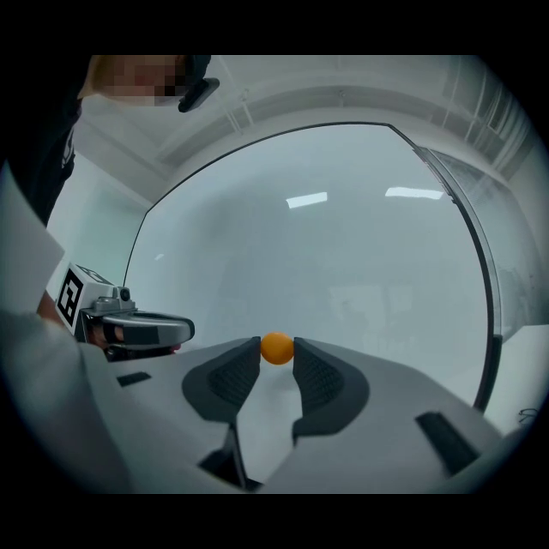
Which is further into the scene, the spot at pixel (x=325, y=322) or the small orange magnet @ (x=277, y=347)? Probably the spot at pixel (x=325, y=322).
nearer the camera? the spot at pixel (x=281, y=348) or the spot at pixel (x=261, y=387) the spot at pixel (x=281, y=348)
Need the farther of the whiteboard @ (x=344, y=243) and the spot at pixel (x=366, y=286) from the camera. The whiteboard @ (x=344, y=243) is farther.
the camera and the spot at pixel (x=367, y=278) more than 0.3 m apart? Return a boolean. false
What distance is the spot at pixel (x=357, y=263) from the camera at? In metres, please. Roughly 0.145 m.
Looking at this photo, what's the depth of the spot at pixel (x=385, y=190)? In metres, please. Its depth is about 0.150 m.
